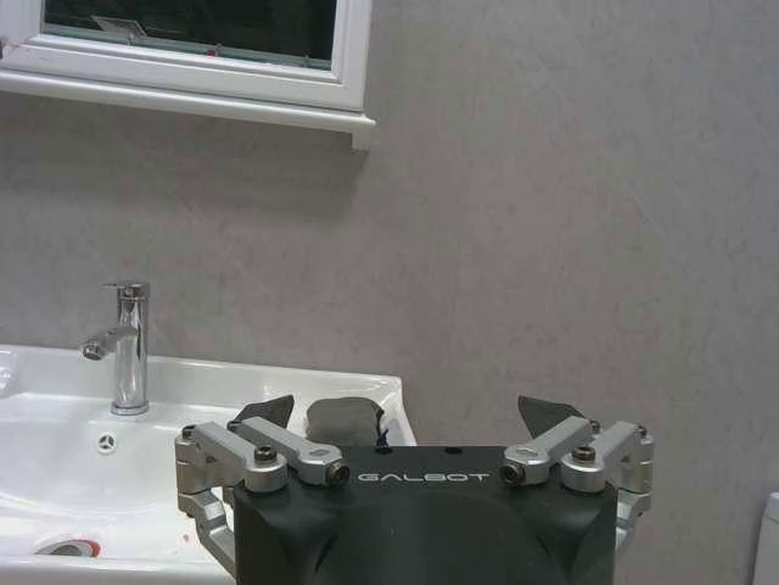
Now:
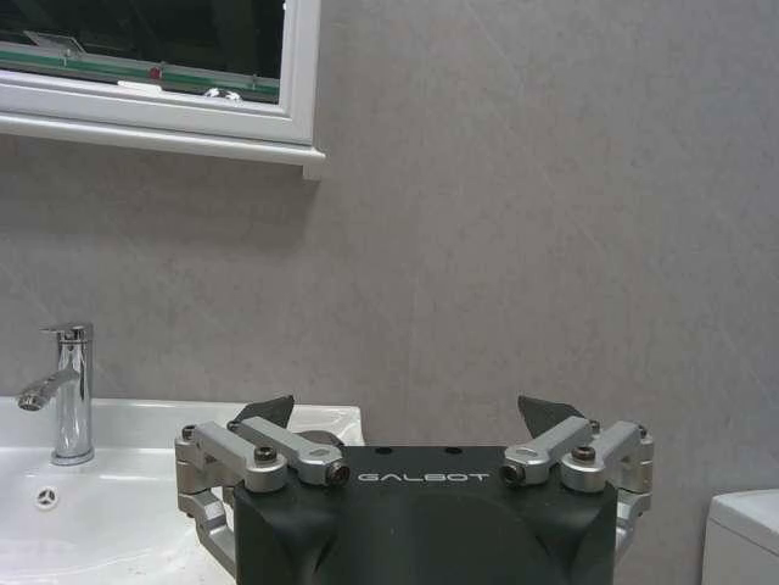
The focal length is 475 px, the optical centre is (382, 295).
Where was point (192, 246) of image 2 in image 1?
[243, 213]
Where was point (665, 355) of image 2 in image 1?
[724, 341]
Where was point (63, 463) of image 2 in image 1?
[121, 413]
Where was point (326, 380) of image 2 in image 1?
[369, 349]
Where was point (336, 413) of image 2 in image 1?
[377, 382]
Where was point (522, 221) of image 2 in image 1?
[576, 195]
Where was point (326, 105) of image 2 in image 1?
[378, 73]
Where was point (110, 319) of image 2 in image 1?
[165, 281]
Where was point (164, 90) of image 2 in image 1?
[221, 59]
